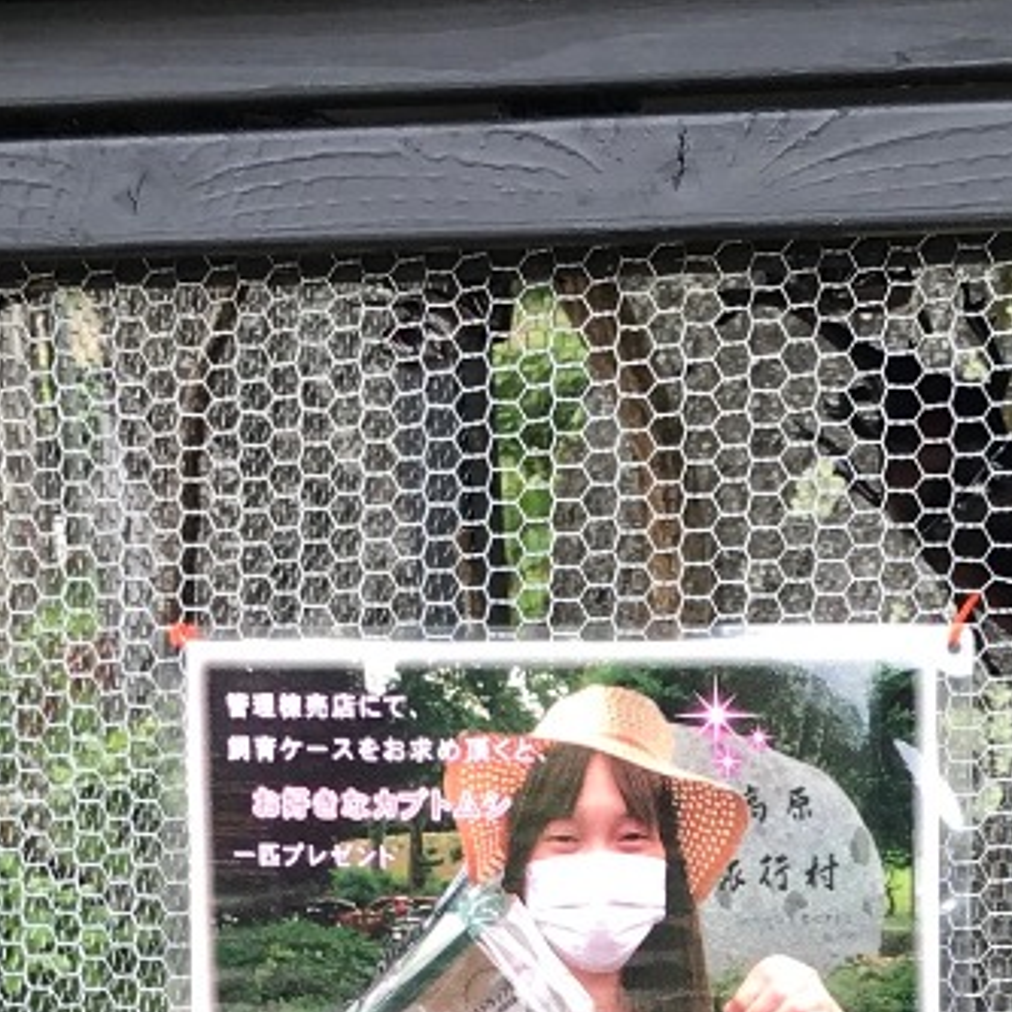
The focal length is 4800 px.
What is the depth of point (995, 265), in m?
1.885
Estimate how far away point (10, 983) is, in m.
2.027
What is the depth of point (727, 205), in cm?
185.1
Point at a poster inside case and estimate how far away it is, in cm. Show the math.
Position in the image: (569, 925)
Endpoints: (192, 919), (940, 925)
Apparent size = sqrt((940 - 192)**2 + (925 - 919)**2) = 748 px
True size ~ 29.4 cm
Distance = focal length * true size / apparent size = 4800 * 29.4 / 748 = 188.7 cm
